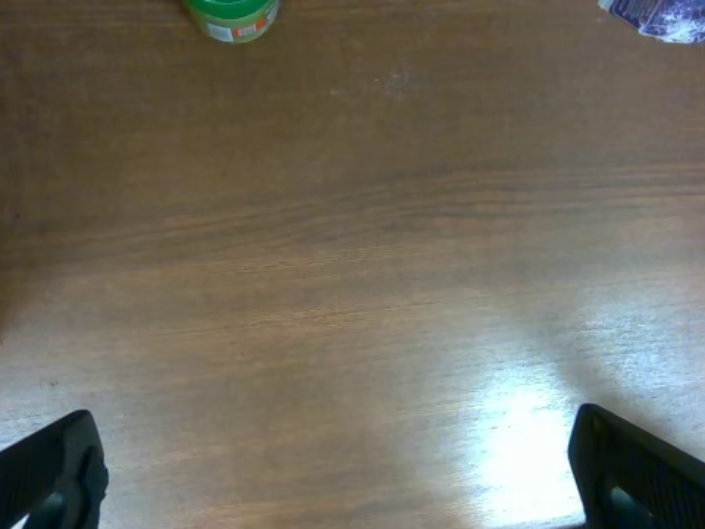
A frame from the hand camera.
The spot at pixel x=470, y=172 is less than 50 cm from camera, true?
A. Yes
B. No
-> A
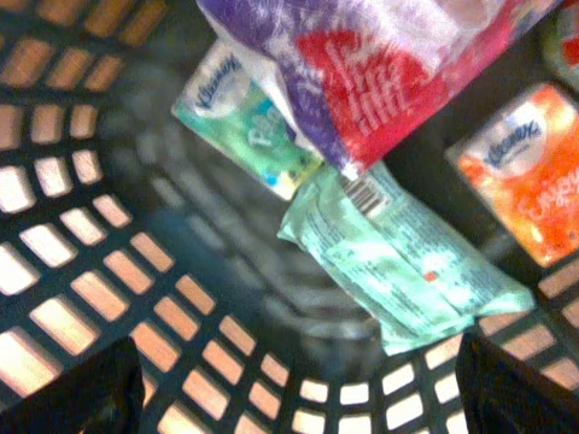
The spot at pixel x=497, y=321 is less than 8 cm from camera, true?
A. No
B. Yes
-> A
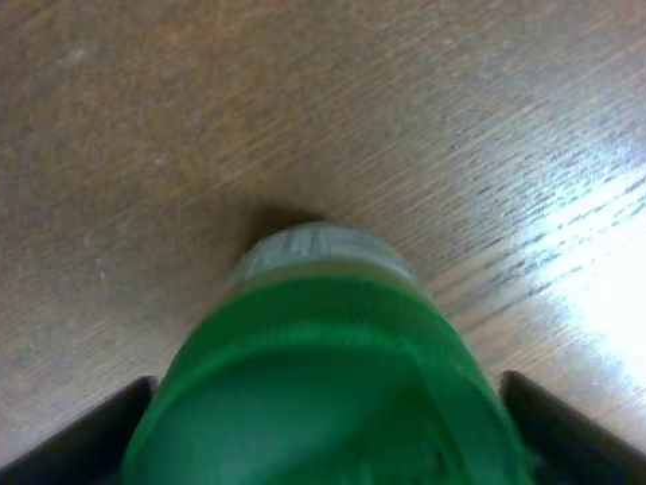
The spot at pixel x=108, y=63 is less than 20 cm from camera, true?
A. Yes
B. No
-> A
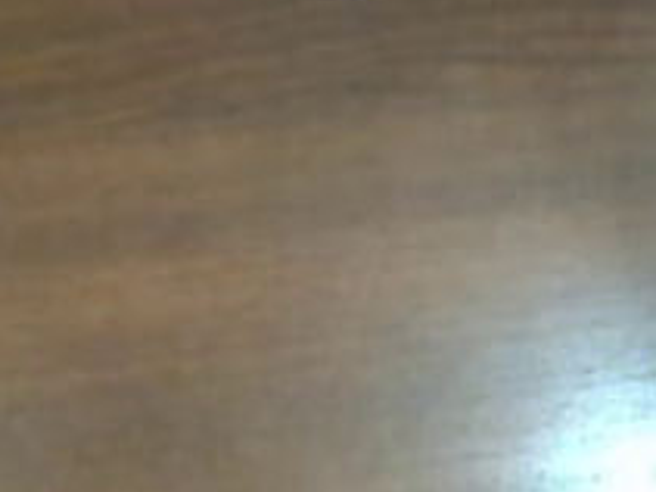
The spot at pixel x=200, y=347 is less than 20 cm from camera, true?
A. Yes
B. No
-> B
